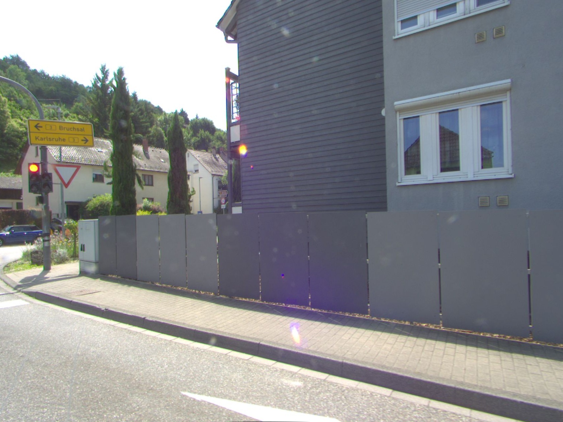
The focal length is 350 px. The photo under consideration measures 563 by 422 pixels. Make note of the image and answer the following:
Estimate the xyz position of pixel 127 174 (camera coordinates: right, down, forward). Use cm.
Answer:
(-455, -104, 1003)

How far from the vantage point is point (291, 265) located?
17.8ft

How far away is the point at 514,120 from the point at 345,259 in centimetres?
350

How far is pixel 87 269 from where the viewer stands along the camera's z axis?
8.98m

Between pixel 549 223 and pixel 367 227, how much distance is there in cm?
196

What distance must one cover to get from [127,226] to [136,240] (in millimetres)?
482

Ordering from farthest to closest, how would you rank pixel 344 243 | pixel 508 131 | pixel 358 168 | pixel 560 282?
1. pixel 358 168
2. pixel 508 131
3. pixel 344 243
4. pixel 560 282

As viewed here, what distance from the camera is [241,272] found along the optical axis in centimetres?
589

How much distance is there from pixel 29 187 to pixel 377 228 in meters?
45.1

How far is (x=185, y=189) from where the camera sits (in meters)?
12.2

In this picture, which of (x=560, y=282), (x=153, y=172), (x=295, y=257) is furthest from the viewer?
(x=153, y=172)

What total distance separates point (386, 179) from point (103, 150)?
39865 mm

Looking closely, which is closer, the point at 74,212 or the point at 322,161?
the point at 322,161

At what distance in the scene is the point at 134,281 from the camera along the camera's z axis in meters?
7.56

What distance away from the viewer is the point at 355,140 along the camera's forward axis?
8.23 metres

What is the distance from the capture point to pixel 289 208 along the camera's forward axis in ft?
30.1

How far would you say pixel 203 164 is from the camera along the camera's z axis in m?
52.5

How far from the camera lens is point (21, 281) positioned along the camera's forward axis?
822 centimetres

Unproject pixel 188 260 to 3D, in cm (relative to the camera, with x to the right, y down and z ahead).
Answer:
(-182, 92, 663)

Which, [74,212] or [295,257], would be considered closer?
[295,257]

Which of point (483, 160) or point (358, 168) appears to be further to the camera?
point (358, 168)

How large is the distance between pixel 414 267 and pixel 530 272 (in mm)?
1201

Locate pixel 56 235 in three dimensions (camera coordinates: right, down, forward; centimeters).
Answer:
(-927, 98, 1374)
